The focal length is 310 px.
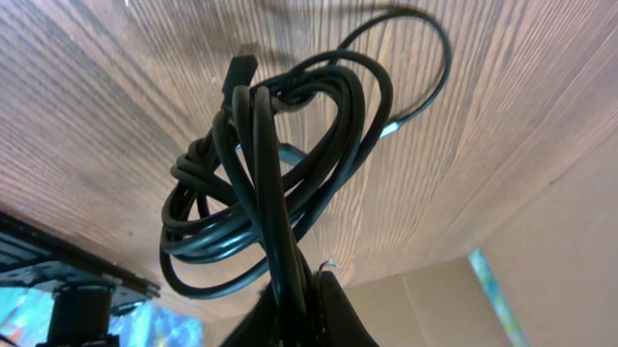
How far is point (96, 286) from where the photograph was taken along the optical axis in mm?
402

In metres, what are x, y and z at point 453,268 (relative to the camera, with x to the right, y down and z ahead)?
(0.429, 0.284, 0.936)

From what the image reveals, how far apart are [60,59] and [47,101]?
0.129 ft

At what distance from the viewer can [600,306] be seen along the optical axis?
1.801 ft

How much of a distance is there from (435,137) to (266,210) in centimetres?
32.5

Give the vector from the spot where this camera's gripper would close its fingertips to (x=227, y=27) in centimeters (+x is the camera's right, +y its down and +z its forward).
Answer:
(-5.1, -12.6, 10.1)

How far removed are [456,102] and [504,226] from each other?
1.895 feet

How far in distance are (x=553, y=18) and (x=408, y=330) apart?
2.705 ft

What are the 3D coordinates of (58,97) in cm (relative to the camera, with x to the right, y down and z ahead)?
(-17.1, -5.2, 21.1)

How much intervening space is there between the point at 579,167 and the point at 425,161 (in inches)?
13.08

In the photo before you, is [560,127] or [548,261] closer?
[560,127]

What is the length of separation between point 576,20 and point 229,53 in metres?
0.28

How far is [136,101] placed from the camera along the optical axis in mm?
227

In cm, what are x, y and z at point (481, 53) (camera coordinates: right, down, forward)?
(14.5, -10.2, 26.4)

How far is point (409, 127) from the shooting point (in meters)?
0.33

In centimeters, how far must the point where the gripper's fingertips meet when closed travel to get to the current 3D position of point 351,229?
45.4

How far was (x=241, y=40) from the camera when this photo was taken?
0.21 meters

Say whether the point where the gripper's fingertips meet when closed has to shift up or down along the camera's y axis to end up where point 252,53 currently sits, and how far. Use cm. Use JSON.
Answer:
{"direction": "up", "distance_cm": 11.7}

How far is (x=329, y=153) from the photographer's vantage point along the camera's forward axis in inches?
4.30

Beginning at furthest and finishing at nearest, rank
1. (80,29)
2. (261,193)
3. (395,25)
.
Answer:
(395,25) > (80,29) > (261,193)

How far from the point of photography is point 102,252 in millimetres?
404

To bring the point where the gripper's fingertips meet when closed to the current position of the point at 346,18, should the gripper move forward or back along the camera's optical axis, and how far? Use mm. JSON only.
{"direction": "forward", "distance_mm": 115}

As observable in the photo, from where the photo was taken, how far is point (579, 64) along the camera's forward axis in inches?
12.03

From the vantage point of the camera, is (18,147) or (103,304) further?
(103,304)

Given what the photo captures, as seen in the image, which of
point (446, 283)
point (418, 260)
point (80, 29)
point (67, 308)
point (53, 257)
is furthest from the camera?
point (446, 283)

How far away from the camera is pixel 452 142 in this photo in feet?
1.23

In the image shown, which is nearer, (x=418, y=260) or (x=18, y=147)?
(x=18, y=147)
